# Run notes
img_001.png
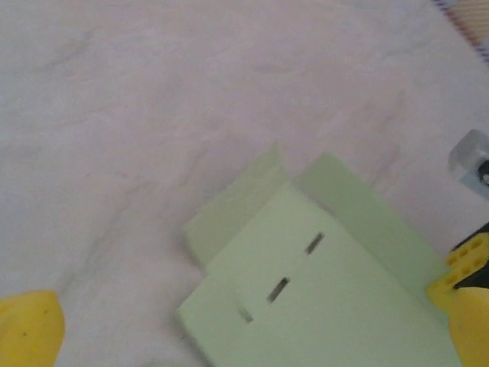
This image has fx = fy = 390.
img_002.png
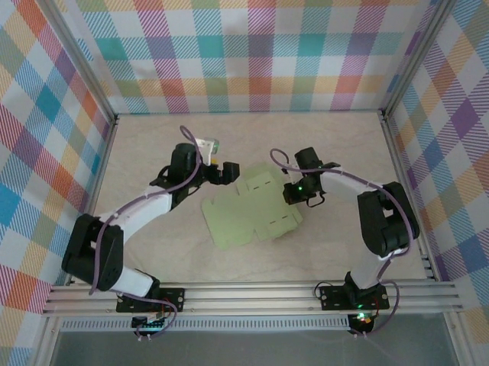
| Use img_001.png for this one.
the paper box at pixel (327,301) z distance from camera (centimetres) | 28.9 |
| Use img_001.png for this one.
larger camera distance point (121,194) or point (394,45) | point (394,45) |
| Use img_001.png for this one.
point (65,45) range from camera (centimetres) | 31.0 |
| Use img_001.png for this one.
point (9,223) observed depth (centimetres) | 23.5 |
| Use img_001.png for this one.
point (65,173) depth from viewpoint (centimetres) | 26.2 |
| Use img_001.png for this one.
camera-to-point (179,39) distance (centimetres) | 36.1 |
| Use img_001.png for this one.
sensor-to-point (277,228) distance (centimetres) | 30.3 |
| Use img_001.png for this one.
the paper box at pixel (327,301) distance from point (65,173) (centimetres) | 20.6 |
